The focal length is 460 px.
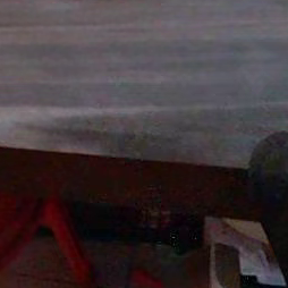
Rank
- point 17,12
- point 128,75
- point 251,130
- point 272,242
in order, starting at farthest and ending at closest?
point 17,12, point 128,75, point 251,130, point 272,242

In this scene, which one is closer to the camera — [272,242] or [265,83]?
[272,242]

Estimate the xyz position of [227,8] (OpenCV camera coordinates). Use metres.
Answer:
(0.044, -0.072, 0.248)

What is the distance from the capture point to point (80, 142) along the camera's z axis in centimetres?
18.0

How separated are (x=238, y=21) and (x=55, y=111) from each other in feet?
0.361

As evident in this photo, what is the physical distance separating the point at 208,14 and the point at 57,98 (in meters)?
0.101

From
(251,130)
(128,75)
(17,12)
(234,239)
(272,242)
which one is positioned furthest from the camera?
(234,239)

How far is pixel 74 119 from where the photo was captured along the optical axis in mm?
182

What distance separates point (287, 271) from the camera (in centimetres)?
9.0

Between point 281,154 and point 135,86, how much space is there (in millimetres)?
107

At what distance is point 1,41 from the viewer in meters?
0.229

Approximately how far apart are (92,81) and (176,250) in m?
0.769

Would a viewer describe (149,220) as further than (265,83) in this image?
Yes

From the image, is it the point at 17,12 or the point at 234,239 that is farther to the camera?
the point at 234,239

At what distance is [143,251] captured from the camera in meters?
0.946

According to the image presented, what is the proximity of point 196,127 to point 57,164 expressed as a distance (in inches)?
2.29

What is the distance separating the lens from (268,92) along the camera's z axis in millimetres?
193

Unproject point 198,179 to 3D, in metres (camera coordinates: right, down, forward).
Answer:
(0.021, 0.014, 0.180)

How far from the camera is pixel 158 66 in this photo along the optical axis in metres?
0.208

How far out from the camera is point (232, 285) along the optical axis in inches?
26.71

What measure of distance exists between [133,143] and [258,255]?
53.4 centimetres

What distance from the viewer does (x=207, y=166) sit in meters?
0.176

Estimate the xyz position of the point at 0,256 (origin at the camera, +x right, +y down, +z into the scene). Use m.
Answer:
(-0.164, 0.129, 0.516)
